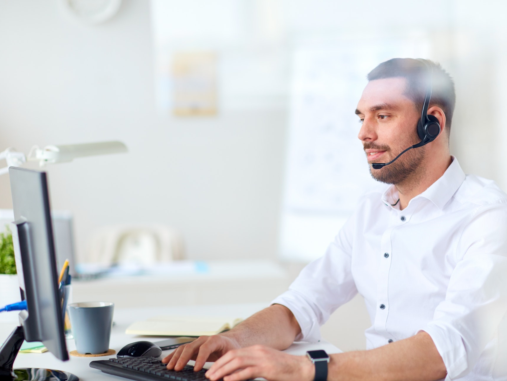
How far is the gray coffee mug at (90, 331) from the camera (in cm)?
207.7
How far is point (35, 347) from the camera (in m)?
2.130
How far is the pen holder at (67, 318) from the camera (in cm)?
222.4
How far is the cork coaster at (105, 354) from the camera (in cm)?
208.8
